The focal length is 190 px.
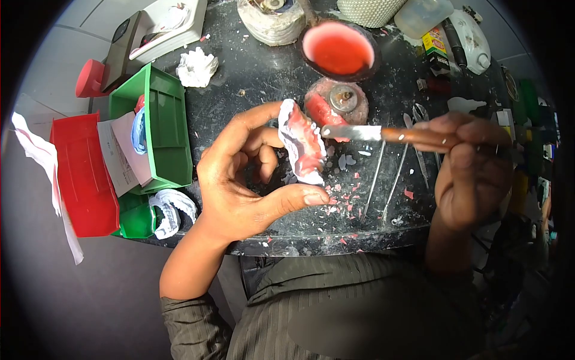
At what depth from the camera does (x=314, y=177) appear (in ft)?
0.43

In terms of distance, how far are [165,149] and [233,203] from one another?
14.4cm

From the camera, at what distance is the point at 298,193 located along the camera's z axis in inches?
5.08

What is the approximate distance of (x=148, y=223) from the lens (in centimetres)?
25.9

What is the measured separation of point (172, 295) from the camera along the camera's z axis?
9.29 inches

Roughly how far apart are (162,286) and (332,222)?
316mm

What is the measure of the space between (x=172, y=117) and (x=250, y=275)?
1.220 feet

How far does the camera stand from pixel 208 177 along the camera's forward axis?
0.14 metres

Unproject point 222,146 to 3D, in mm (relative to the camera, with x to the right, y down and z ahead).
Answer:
(-47, -33, 132)

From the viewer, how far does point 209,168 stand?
0.13m

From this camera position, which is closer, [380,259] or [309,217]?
[309,217]

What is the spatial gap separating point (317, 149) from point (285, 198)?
0.195 feet

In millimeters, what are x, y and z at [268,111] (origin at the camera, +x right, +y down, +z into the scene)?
(-13, -62, 136)

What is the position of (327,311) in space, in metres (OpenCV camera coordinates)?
(0.063, 0.175, 0.219)

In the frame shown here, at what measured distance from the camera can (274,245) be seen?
27.4 cm

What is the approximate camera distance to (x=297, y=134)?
0.499 feet

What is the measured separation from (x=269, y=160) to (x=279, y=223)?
0.11 metres

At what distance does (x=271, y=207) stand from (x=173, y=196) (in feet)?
0.62

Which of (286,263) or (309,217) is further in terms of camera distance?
(286,263)

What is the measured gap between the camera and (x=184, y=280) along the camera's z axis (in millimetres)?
219
